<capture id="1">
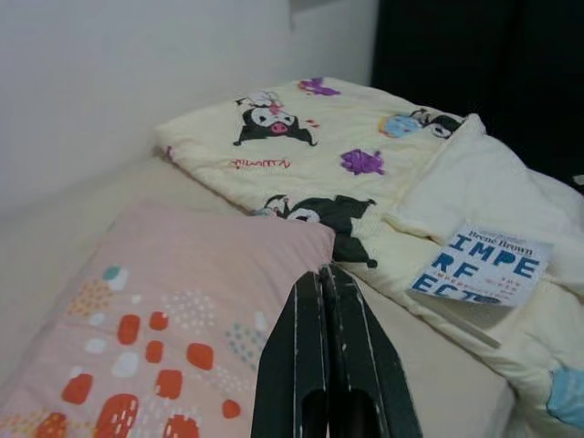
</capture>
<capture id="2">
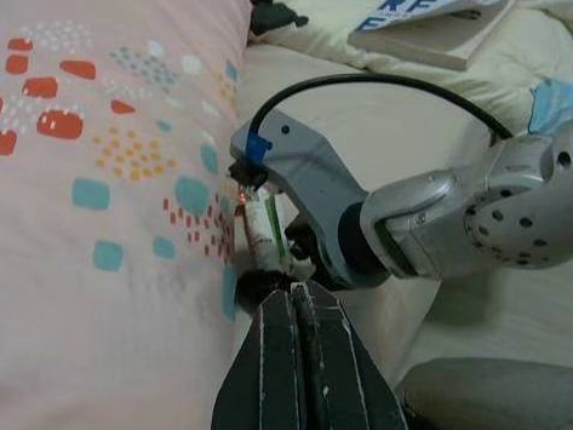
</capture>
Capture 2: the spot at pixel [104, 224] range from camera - 12 inches
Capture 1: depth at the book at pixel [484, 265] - 26 inches
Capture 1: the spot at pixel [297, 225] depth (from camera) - 26 inches
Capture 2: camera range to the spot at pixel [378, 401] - 3 inches
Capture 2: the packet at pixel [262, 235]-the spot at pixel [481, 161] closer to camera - the spot at pixel [481, 161]
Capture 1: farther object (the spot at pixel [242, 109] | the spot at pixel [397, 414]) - the spot at pixel [242, 109]
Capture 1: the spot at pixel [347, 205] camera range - 31 inches
